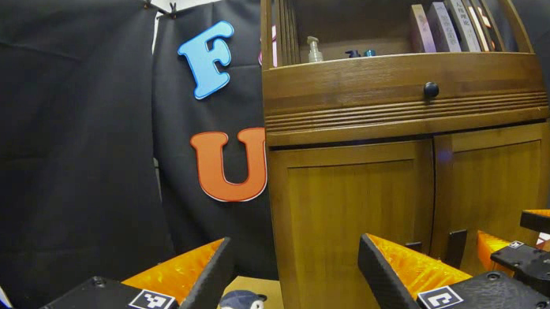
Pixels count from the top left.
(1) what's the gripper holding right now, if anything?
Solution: Nothing, it's empty
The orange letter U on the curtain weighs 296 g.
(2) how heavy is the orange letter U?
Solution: The orange letter U weighs 296 g.
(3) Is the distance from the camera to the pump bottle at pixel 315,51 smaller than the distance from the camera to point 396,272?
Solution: No
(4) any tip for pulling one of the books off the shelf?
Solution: Grip the spine, slide it out slowly
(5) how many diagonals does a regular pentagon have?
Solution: Five diagonals
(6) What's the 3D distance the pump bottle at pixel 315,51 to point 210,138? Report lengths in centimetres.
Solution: 49.6 cm
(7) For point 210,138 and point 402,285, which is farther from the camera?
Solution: Point 210,138
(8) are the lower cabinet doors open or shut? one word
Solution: Shut
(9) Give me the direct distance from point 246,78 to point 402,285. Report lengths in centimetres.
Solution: 89.2 cm
